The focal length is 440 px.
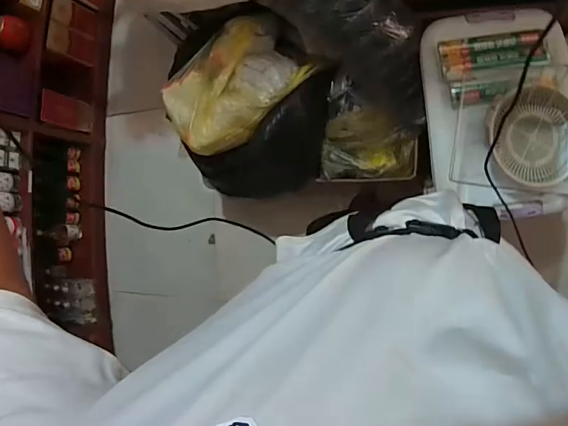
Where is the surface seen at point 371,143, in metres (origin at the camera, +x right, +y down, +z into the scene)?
(0.229, -0.178, 1.129)

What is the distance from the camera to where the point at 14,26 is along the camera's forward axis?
1464 millimetres

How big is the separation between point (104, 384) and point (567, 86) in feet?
3.210

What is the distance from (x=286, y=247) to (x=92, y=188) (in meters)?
1.532

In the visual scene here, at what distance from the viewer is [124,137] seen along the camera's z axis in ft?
6.077

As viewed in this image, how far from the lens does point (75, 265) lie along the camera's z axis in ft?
6.247

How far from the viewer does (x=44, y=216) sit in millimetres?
1726

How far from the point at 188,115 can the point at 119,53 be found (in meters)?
1.107

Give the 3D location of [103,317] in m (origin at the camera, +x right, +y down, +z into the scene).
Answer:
(-0.858, 0.532, 1.973)

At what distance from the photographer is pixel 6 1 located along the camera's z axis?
139.0cm

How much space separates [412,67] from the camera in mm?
966

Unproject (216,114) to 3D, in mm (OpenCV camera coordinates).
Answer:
(-167, -239, 1058)

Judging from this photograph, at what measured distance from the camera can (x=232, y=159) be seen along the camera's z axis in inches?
46.09

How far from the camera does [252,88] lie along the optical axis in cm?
103.0

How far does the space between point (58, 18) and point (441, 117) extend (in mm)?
1683

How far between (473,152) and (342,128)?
370mm

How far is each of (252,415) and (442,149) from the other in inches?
32.00

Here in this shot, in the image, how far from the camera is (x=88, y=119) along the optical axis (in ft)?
6.321
